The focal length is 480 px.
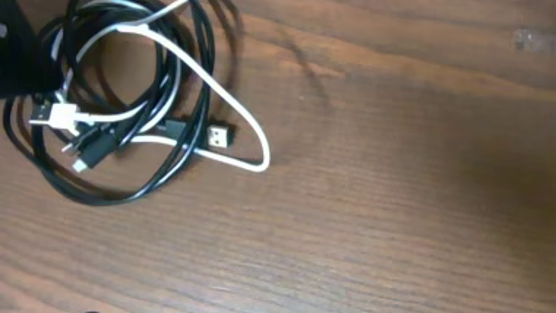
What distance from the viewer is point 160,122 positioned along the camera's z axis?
0.308 meters

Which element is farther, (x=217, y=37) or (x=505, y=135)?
(x=217, y=37)

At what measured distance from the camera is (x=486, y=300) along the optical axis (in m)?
0.242

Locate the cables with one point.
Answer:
(133, 100)

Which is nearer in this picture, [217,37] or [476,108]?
[476,108]

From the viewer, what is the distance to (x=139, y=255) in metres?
0.294

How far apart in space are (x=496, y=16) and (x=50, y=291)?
0.320 meters

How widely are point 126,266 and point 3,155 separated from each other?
0.117 m

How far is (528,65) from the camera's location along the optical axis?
271 mm

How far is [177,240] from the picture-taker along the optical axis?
29.1cm

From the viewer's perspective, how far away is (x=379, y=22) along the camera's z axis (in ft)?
0.984

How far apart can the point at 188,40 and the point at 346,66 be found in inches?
4.20

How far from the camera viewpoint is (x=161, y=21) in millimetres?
323

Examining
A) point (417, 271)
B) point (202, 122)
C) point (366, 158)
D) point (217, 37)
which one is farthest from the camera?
point (217, 37)

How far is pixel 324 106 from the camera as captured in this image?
0.293m

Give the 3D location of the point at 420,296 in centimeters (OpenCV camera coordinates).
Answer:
(7.9, 7.7, 25.1)

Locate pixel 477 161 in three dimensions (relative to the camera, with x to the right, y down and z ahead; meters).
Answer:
(0.116, 0.003, 0.263)

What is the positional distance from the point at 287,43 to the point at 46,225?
0.622ft
